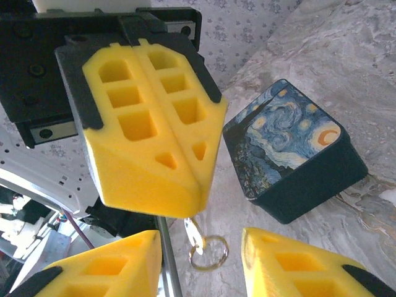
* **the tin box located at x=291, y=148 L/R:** Right
